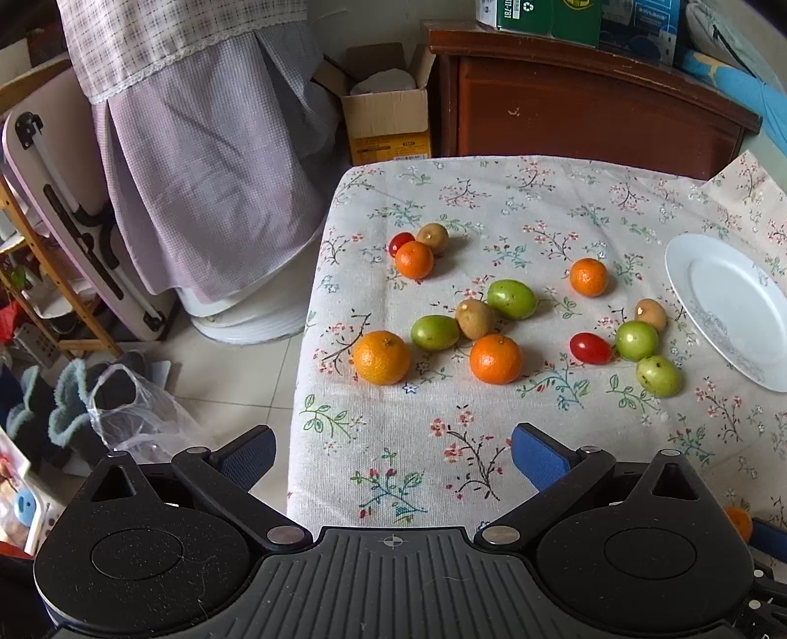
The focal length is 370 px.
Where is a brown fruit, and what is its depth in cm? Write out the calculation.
Pixel: (433, 234)
Opposite edges: (422, 227), (446, 246)
Apparent size = sqrt((446 - 422)^2 + (246 - 227)^2) = 31 px
Physical size: about 2.5 cm
Depth = focal length * physical size / apparent size = 370 * 2.5 / 31 = 29.8 cm
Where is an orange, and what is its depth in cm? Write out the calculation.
Pixel: (496, 356)
Opposite edges: (469, 359), (522, 359)
Apparent size = 522 - 469 = 53 px
Physical size: about 3.2 cm
Depth = focal length * physical size / apparent size = 370 * 3.2 / 53 = 22.3 cm
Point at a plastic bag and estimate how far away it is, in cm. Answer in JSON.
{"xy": [151, 420], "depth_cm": 44.5}
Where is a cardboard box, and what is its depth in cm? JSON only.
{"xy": [386, 125], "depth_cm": 48.1}
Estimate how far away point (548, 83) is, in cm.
31.0
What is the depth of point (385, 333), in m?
0.225
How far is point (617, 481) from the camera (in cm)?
7.9
